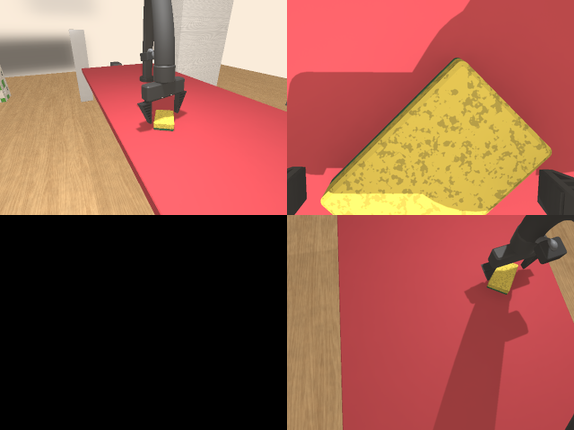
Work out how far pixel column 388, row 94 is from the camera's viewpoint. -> Around 18.4cm
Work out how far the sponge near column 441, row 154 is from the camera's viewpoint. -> Around 16.6cm
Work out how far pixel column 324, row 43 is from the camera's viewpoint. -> Around 17.8cm
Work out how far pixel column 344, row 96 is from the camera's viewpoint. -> Around 18.3cm
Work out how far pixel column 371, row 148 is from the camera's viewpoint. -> Around 16.7cm
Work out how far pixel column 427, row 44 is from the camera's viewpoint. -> Around 18.0cm
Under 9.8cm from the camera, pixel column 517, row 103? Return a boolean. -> False
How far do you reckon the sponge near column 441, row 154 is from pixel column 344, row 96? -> Around 5.6cm
